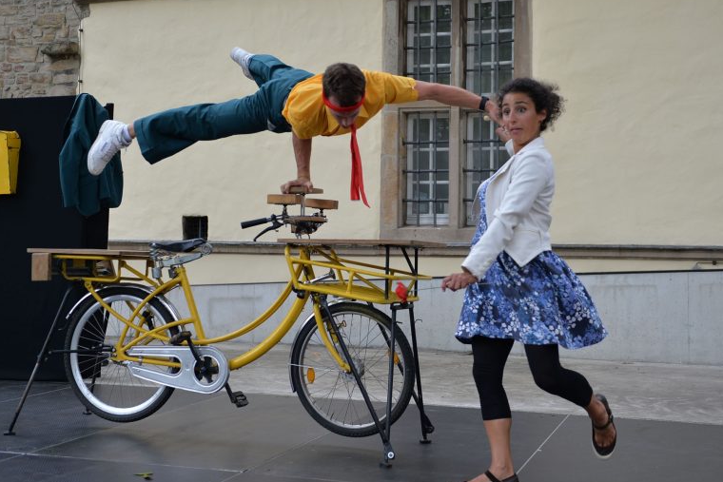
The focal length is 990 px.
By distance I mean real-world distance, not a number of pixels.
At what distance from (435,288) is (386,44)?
271 centimetres

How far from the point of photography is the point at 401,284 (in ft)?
15.9

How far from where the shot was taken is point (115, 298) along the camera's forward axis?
19.3 feet

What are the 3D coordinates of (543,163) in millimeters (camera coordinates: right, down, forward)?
(794, -336, 4297)

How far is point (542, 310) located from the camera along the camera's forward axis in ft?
14.1

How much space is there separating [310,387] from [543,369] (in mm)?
1585

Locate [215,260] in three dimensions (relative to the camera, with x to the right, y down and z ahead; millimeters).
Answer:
(-1673, 218, 11322)

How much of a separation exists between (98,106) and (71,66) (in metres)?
6.10

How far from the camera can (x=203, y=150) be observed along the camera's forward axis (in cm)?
1148

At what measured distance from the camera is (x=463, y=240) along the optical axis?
34.6ft

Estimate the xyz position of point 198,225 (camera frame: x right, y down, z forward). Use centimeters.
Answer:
(-192, -18, 1164)

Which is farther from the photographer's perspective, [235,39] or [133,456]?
[235,39]

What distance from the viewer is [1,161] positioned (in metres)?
7.30

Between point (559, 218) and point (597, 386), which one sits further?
point (559, 218)

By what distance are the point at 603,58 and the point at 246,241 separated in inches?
171

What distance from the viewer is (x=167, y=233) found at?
11600 millimetres

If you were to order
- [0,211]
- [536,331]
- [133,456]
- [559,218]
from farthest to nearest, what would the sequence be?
[559,218], [0,211], [133,456], [536,331]

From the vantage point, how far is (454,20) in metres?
10.7

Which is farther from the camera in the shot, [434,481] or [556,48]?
[556,48]

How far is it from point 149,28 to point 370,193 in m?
3.41

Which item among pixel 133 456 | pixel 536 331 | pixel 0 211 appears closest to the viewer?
pixel 536 331

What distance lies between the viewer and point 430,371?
29.2 feet

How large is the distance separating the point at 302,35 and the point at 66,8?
3.14 m
